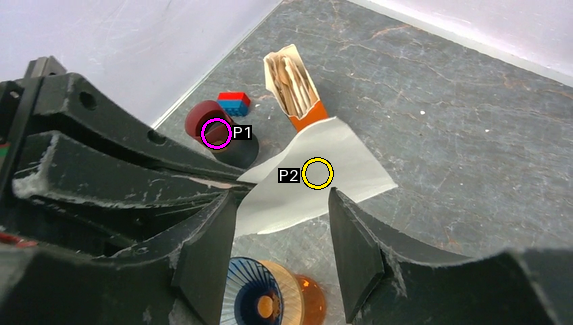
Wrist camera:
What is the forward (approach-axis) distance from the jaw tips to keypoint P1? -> Around 0.259 meters to go.
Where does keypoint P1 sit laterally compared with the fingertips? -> From here, 0.111 meters left.
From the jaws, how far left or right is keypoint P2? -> Looks like 0.020 meters right.
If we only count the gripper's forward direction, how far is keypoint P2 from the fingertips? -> Close to 0.017 meters.
